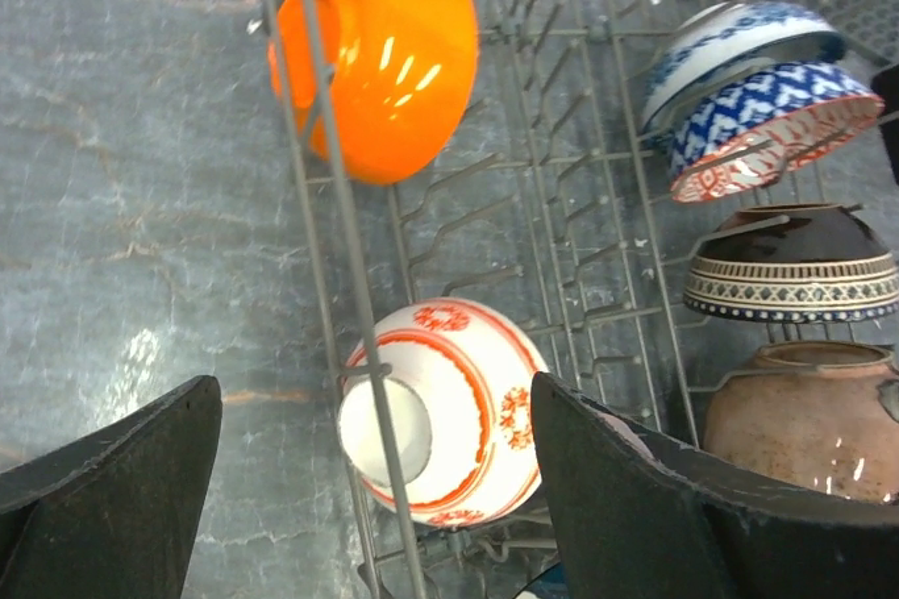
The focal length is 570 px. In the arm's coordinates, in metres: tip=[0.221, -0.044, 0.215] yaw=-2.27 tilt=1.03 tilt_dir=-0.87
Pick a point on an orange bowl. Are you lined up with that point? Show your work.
Orange bowl: pixel (400, 42)
Where the gripper would land, going straight down: (283, 387)
Gap right in the image ≈ 0.034 m
Gap up in the image ≈ 0.150 m
Image right, in the arm's axes = (cos(yaw), sin(yaw)) = (cos(-2.27), sin(-2.27)) = (-0.644, -0.765)
Image up, in the arm's axes = (-sin(yaw), cos(yaw)) = (0.765, -0.644)
Move = gap right · image right + gap up · image up = 0.034 · (-0.644, -0.765) + 0.150 · (0.765, -0.644) = (0.093, -0.123) m
Target = tip + move = (0.221, -0.044) + (0.093, -0.123) = (0.314, -0.167) m
Length of the move = √(0.093² + (-0.123)²) = 0.154 m
Lined up (within 0.02 m)? 0.154 ≥ 0.02, so no
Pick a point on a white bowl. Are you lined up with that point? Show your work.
White bowl: pixel (756, 36)
Where the gripper would land, going straight down: (283, 387)
Gap right in the image ≈ 0.248 m
Gap up in the image ≈ 0.195 m
Image right, in the arm's axes = (cos(yaw), sin(yaw)) = (cos(-2.27), sin(-2.27)) = (-0.644, -0.765)
Image up, in the arm's axes = (-sin(yaw), cos(yaw)) = (0.765, -0.644)
Move = gap right · image right + gap up · image up = 0.248 · (-0.644, -0.765) + 0.195 · (0.765, -0.644) = (-0.011, -0.315) m
Target = tip + move = (0.221, -0.044) + (-0.011, -0.315) = (0.210, -0.359) m
Length of the move = √((-0.011)² + (-0.315)²) = 0.315 m
Lined up (within 0.02 m)? 0.315 ≥ 0.02, so no
